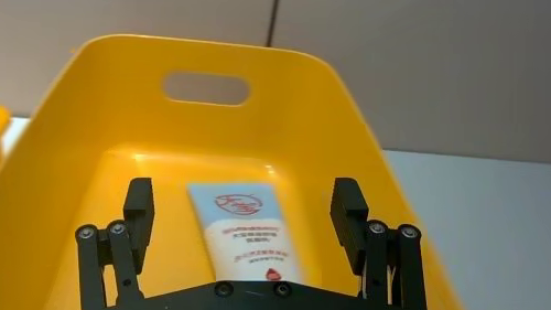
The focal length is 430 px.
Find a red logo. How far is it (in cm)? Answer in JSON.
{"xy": [236, 204], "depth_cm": 34.2}
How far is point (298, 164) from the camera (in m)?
0.387
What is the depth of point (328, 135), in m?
0.335
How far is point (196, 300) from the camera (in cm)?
11.7
